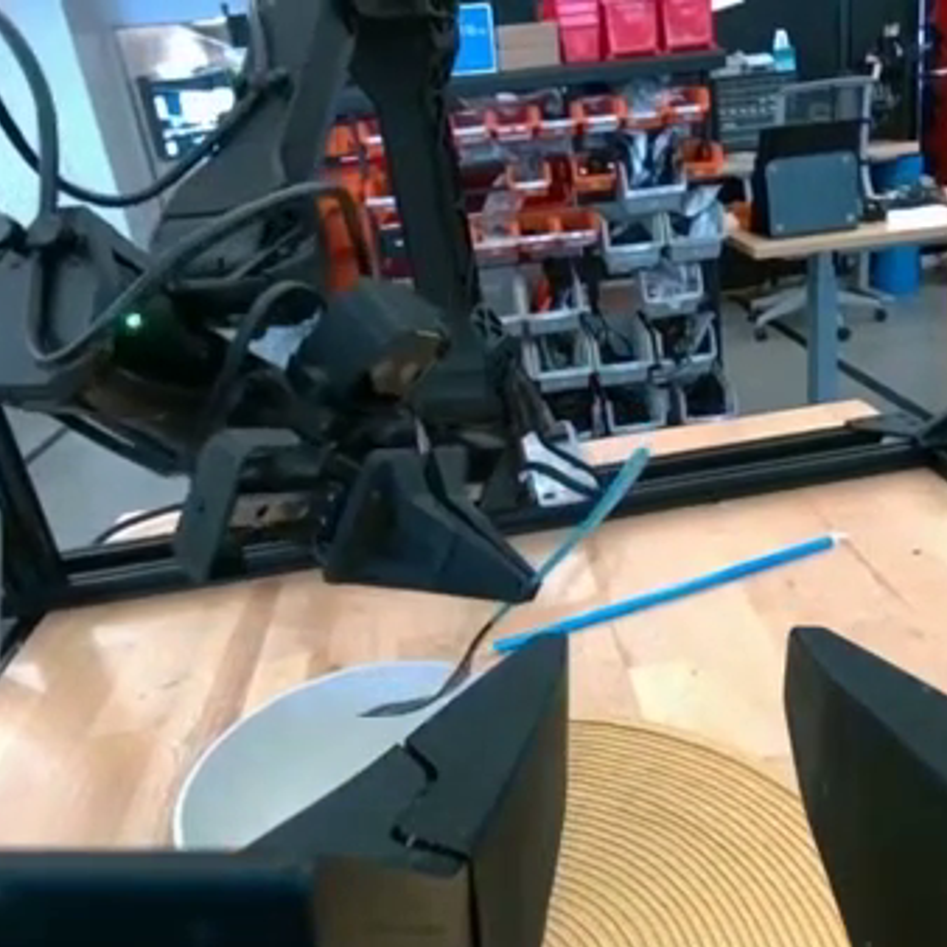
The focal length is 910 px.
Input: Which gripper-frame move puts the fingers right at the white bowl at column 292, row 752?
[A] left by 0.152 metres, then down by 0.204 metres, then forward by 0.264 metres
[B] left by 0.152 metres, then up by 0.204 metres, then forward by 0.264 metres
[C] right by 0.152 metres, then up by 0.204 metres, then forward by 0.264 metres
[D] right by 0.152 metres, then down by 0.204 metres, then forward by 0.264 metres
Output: A
